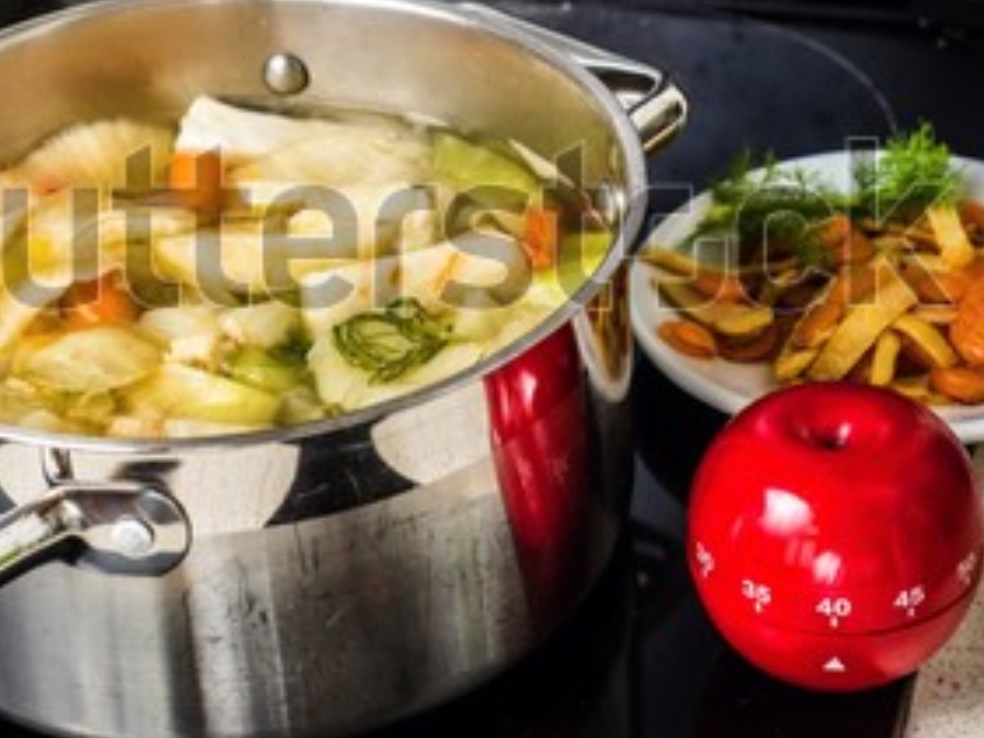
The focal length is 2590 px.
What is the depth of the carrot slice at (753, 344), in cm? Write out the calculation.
Edges: (718, 352), (781, 341)
Actual span ≈ 2.4 cm
Span in pixels = sqrt((781 - 718)^2 + (352 - 341)^2) = 64 px
Depth = focal length * actual span / span in pixels = 2590 * 2.4 / 64 = 97.1 cm
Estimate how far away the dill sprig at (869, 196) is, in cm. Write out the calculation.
Edges: (696, 229), (955, 168)
Actual span ≈ 10.8 cm
Span in pixels = sqrt((955 - 696)^2 + (229 - 168)^2) = 266 px
Depth = focal length * actual span / span in pixels = 2590 * 10.8 / 266 = 105.2 cm
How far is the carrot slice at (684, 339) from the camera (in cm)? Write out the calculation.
Edges: (657, 330), (717, 347)
Actual span ≈ 2.4 cm
Span in pixels = sqrt((717 - 657)^2 + (347 - 330)^2) = 62 px
Depth = focal length * actual span / span in pixels = 2590 * 2.4 / 62 = 100.3 cm
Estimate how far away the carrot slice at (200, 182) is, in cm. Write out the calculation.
Edges: (196, 151), (196, 214)
Actual span ≈ 2.5 cm
Span in pixels = 214 - 151 = 63 px
Depth = focal length * actual span / span in pixels = 2590 * 2.5 / 63 = 102.8 cm
